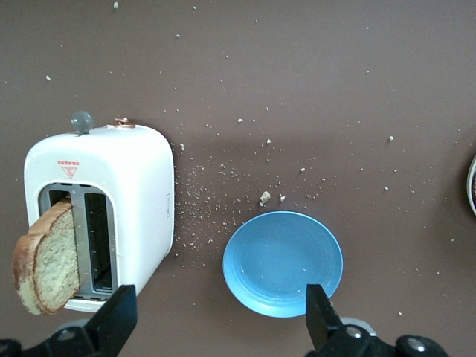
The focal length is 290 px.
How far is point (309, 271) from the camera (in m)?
0.496
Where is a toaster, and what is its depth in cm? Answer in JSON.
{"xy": [114, 167], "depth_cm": 30.9}
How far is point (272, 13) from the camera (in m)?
0.403
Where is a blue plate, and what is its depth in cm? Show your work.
Pixel: (281, 252)
Endpoints: (235, 295), (329, 231)
Span in the image = sqrt((329 - 235)^2 + (295 - 231)^2) = 114 px
True span ≈ 19.5 cm
Depth = focal length * true span / span in the image = 290 * 19.5 / 114 = 49.6 cm
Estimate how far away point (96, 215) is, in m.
0.353
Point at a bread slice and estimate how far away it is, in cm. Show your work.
Pixel: (45, 259)
Endpoints: (40, 217), (49, 313)
Span in the image = sqrt((49 - 40)^2 + (313 - 217)^2) = 96 px
True span ≈ 10.1 cm
Depth = focal length * true span / span in the image = 290 * 10.1 / 96 = 30.5 cm
